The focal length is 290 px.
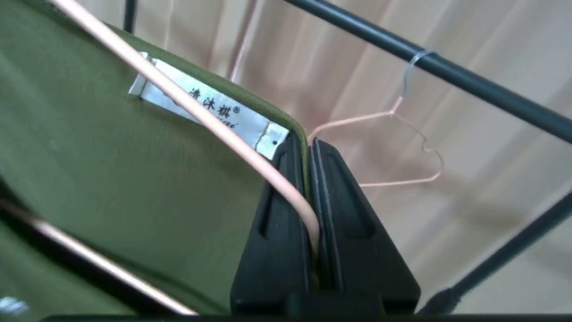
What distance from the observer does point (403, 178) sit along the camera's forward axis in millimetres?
731

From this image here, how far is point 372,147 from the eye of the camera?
28.43 inches

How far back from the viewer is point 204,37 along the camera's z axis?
0.701 metres

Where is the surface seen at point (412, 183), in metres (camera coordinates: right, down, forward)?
(0.322, 0.050, 0.729)

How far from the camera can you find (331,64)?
2.123 feet

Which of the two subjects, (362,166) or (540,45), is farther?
(362,166)

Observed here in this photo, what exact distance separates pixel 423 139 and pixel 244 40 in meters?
0.474

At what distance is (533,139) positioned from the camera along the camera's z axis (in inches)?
22.86

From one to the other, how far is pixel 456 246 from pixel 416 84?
458 millimetres

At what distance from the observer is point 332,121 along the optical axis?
0.717m

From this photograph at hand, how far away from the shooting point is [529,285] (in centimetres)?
75.5

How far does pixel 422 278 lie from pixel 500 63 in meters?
0.618

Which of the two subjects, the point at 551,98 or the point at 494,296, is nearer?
the point at 551,98

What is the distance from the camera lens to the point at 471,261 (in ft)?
2.554

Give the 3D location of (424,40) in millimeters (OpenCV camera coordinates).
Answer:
(279, -246, 576)

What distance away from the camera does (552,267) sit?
0.710 m

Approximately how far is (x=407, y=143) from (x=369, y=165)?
108 mm

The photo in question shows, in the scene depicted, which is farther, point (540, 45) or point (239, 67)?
point (239, 67)

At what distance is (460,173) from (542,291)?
411mm

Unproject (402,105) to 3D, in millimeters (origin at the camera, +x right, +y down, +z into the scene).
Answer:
(264, -129, 646)

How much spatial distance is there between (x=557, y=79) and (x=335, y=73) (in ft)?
1.328
